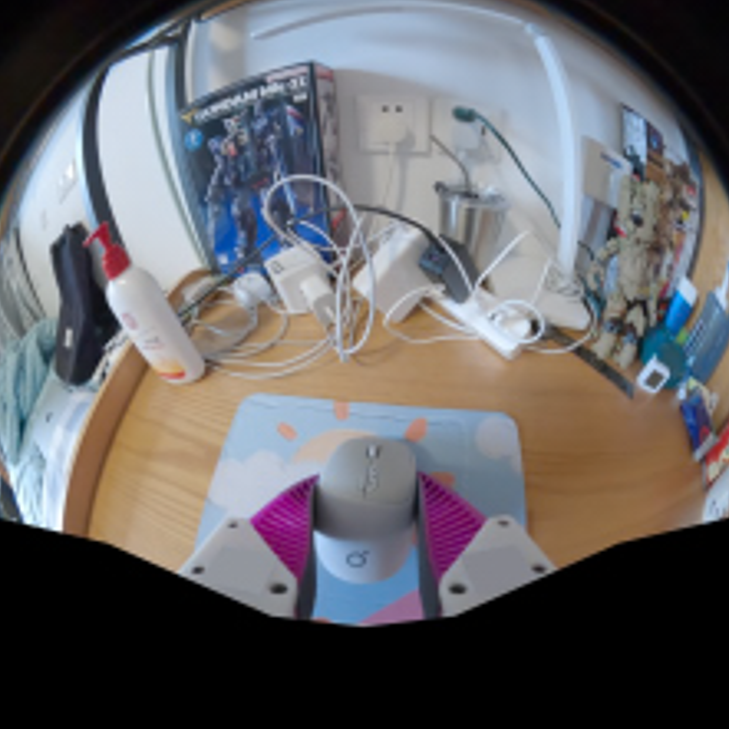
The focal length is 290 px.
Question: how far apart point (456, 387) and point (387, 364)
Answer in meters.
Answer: 0.071 meters.

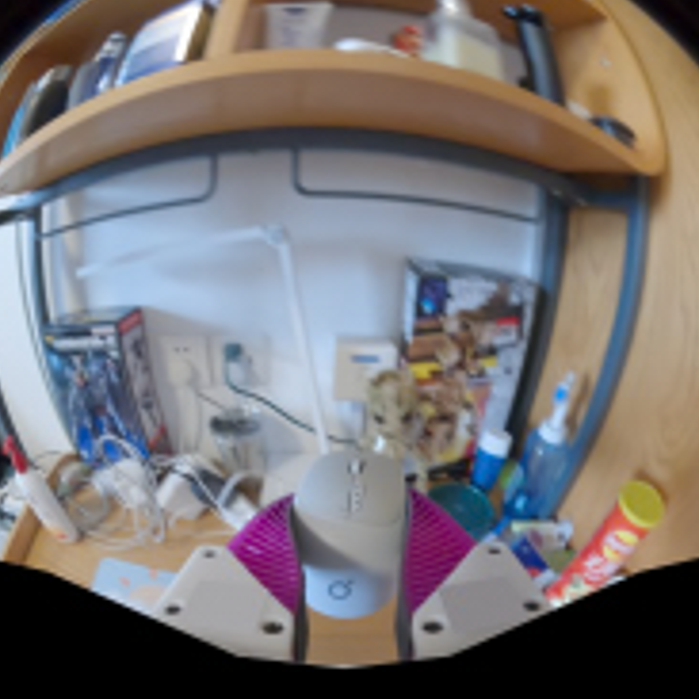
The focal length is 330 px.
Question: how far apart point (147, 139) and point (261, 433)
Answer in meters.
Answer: 0.427 meters.

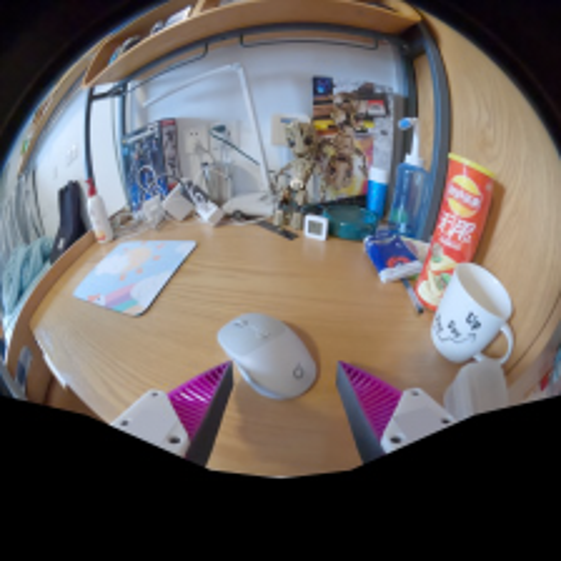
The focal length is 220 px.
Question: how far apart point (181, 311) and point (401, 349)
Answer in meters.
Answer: 0.279 meters.

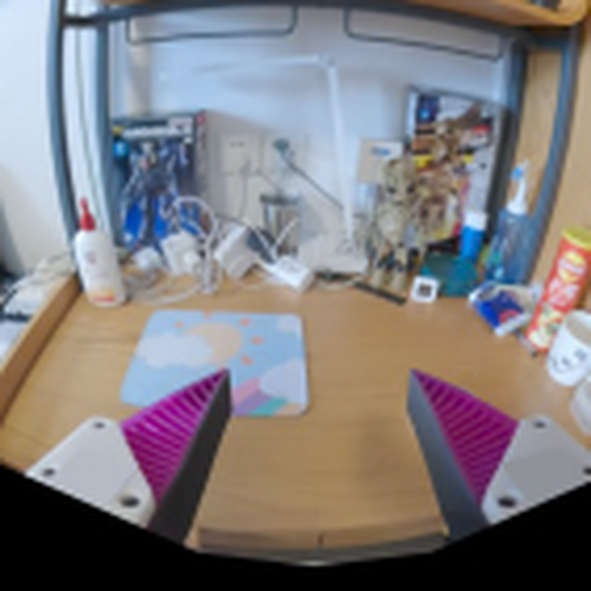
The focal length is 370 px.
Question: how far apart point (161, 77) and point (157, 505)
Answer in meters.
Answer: 0.771 meters.

